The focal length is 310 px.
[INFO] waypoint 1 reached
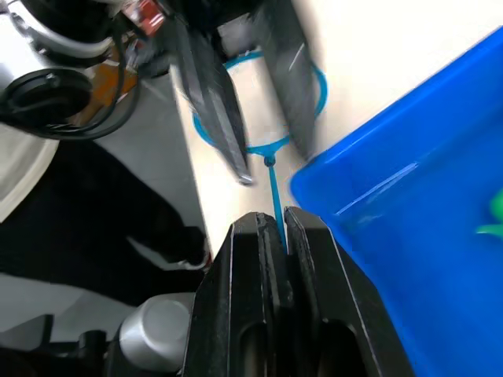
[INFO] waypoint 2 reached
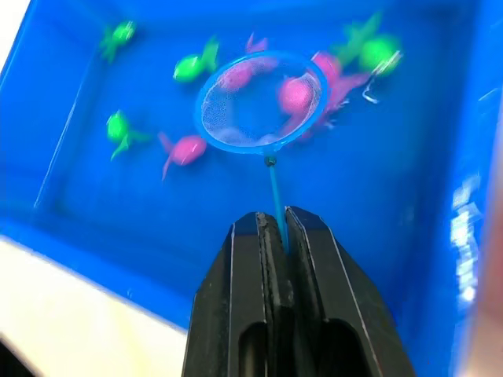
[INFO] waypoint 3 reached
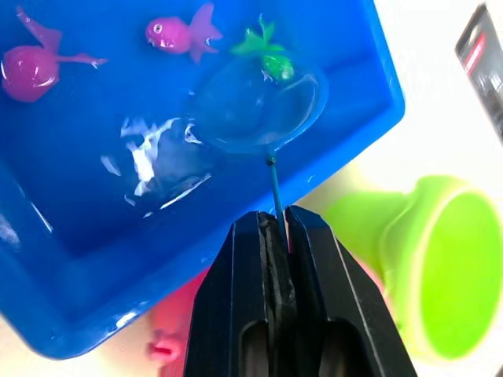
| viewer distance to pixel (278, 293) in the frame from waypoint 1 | 2.5 inches. |
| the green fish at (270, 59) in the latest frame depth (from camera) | 7.1 inches. |
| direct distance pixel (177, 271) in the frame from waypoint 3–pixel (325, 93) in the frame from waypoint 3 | 4.9 inches. |
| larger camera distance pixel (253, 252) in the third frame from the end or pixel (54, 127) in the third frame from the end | Pixel (54, 127) in the third frame from the end. |
